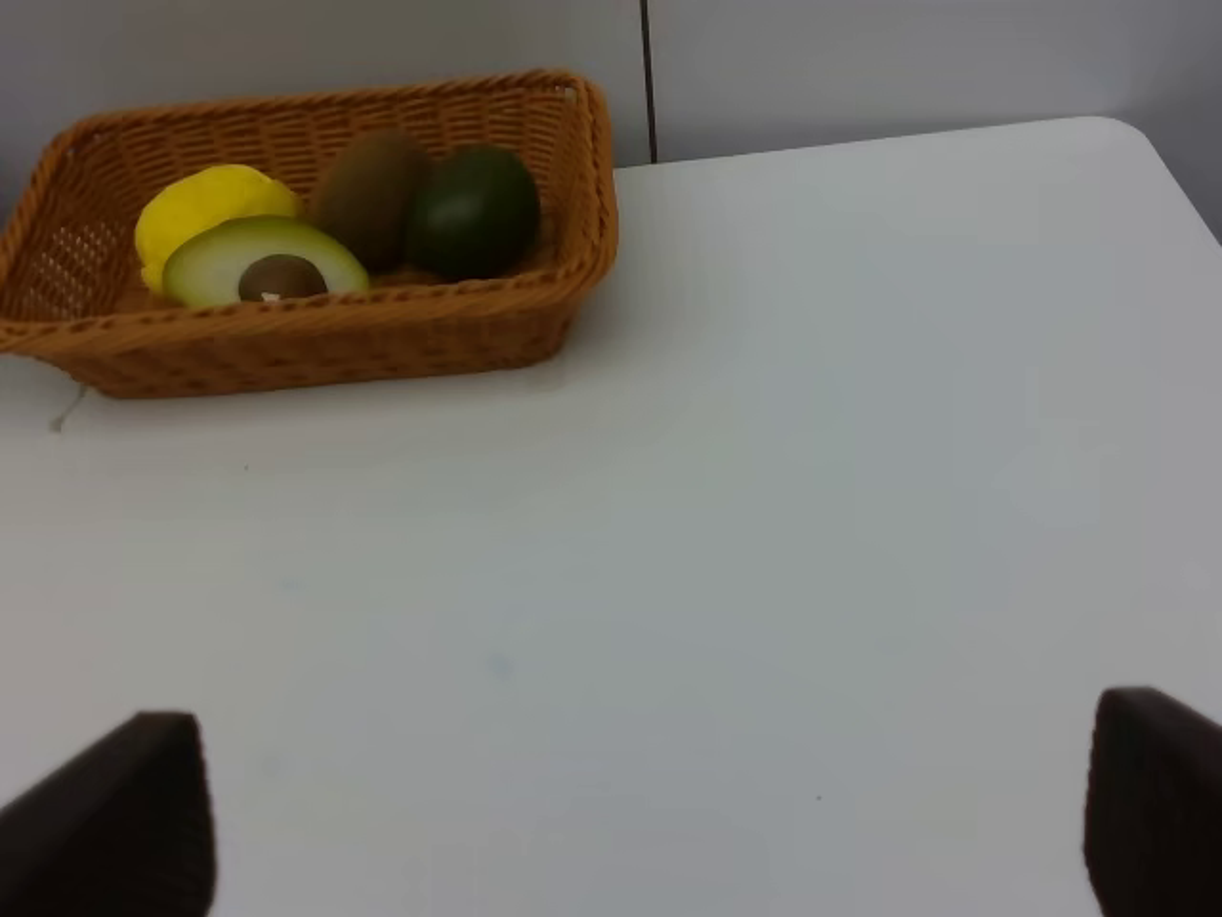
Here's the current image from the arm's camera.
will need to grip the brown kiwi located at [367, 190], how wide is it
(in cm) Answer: 4.6 centimeters.
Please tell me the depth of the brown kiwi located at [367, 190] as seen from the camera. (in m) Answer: 0.572 meters.
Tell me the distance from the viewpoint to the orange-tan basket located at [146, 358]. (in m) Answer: 0.520 meters.
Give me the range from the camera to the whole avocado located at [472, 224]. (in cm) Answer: 56.5 centimeters.
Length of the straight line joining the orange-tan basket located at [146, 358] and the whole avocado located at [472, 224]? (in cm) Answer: 16.1 centimeters.
